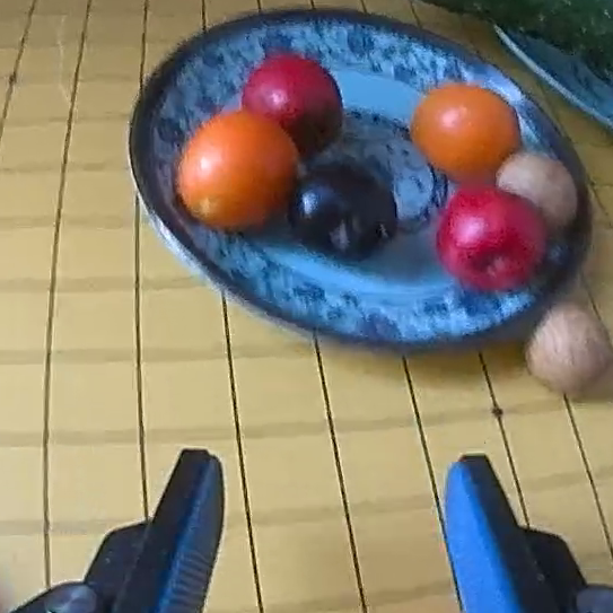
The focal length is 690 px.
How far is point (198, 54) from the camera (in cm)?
22.2
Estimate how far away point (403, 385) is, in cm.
18.3
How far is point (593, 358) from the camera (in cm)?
17.7
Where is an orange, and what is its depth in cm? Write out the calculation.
Pixel: (235, 172)
Edges: (209, 225), (263, 117)
Size in pixels = √((263 − 209)² + (225 − 117)²) = 121 px
True size ≈ 3.2 cm
Depth = focal length × true size / size in pixels = 690 × 3.2 / 121 = 18.2 cm
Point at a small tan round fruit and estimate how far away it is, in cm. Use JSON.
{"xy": [568, 350], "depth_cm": 17.7}
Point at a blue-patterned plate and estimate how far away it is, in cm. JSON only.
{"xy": [399, 299], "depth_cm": 19.3}
